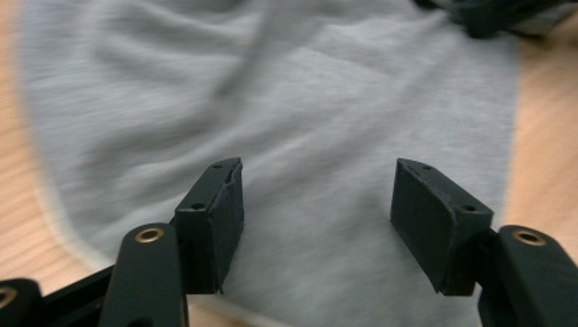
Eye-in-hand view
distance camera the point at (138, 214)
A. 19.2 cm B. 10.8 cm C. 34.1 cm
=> B
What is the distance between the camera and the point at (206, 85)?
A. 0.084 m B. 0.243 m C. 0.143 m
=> C
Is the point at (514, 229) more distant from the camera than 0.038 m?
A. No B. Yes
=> B
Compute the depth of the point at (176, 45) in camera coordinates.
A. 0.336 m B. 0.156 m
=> B
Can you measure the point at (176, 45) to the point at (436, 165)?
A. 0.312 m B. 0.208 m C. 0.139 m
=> C
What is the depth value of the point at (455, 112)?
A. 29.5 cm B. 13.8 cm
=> B
